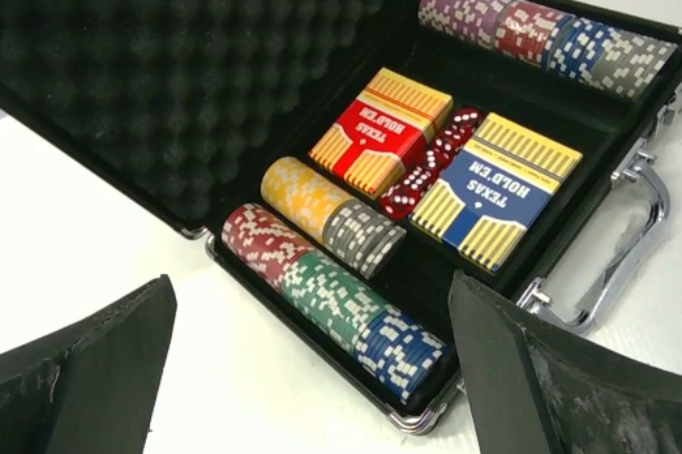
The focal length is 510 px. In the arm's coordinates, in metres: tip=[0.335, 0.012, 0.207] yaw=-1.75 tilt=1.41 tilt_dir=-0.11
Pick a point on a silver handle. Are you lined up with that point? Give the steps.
Silver handle: pixel (617, 275)
Going straight down, the gripper lands at: (426, 393)
Offset right in the picture ≈ 0.110 m
Offset up in the picture ≈ 0.060 m
Picture right, in the arm's axes = (cos(yaw), sin(yaw)) = (cos(-1.75), sin(-1.75)) = (-0.178, -0.984)
Picture up, in the arm's axes = (-sin(yaw), cos(yaw)) = (0.984, -0.178)
Move = offset right * picture right + offset up * picture up = 0.110 * (-0.178, -0.984) + 0.060 * (0.984, -0.178) = (0.039, -0.119) m
Target = tip + move = (0.335, 0.012) + (0.039, -0.119) = (0.374, -0.107) m
Length of the move = sqrt(0.039^2 + (-0.119)^2) = 0.125 m
Lined up (within 0.02 m)? 0.125 >= 0.02, so no
